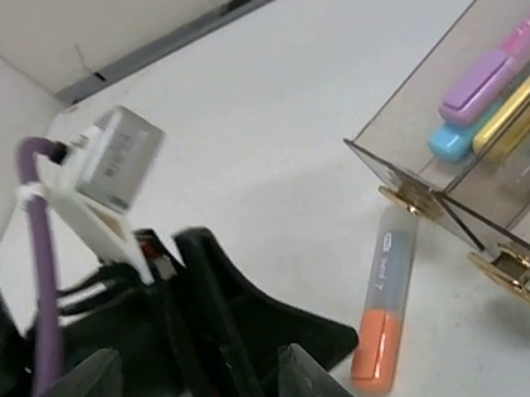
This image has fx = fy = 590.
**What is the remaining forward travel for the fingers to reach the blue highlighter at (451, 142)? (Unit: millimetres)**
201 millimetres

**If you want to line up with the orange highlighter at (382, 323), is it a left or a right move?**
right

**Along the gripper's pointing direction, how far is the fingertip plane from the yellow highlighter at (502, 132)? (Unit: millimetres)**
180 millimetres

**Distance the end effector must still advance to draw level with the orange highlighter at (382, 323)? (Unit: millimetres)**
113 millimetres

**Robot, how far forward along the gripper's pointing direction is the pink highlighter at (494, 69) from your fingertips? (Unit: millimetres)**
218 millimetres

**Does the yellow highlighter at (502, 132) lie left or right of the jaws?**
right

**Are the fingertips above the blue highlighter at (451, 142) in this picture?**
no

